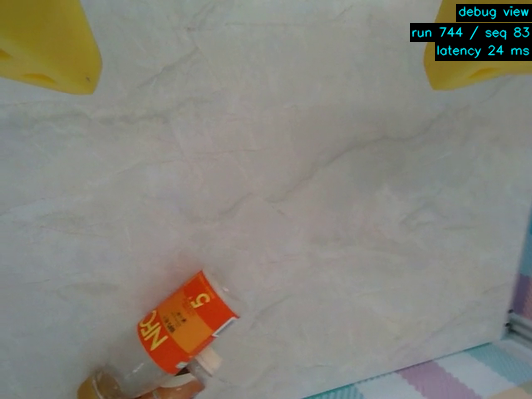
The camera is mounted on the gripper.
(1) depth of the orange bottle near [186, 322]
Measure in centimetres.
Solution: 27.8cm.
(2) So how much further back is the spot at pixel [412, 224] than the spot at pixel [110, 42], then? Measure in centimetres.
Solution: 19.4cm.
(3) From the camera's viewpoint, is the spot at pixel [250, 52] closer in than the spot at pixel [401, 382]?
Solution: Yes.
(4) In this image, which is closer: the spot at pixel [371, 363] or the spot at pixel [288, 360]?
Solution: The spot at pixel [288, 360].
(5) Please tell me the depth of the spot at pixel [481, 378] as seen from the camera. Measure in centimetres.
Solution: 52.9cm.
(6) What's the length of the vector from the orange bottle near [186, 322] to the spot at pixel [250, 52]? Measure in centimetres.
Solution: 25.6cm.
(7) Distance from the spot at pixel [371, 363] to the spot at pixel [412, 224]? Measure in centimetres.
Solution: 21.4cm.
